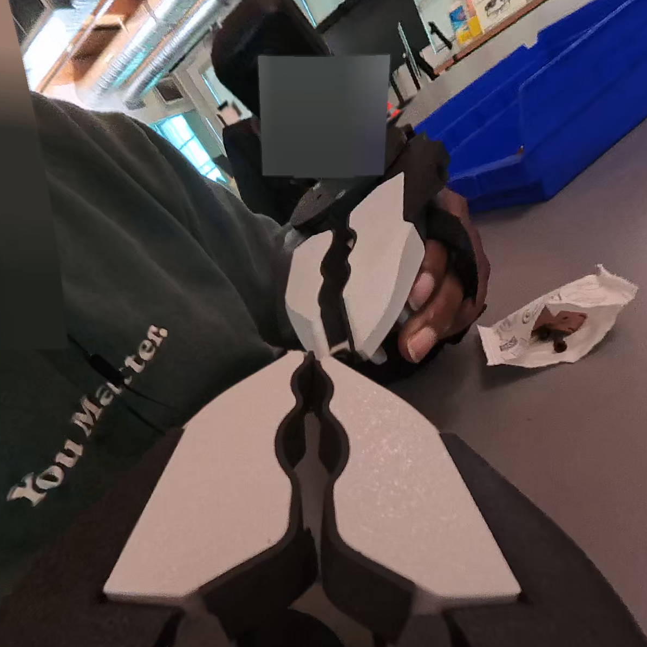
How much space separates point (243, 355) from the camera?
356 mm

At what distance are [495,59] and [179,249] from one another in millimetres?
1139

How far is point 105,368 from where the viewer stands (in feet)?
0.832

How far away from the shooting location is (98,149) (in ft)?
1.077

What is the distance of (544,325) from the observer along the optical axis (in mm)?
267

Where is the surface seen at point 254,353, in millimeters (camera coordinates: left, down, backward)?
(59, 30, -373)

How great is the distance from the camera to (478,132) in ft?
2.039

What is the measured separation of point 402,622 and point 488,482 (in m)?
0.031

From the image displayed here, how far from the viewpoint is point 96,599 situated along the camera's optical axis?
57mm

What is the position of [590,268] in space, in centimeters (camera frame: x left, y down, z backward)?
(-17.8, -3.2, -30.5)

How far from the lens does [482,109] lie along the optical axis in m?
0.625

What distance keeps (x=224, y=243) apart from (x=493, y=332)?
0.820 feet

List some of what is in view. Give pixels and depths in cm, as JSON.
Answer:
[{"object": "torn white bag", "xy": [553, 325], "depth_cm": 26.4}]

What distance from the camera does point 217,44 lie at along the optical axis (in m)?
0.216
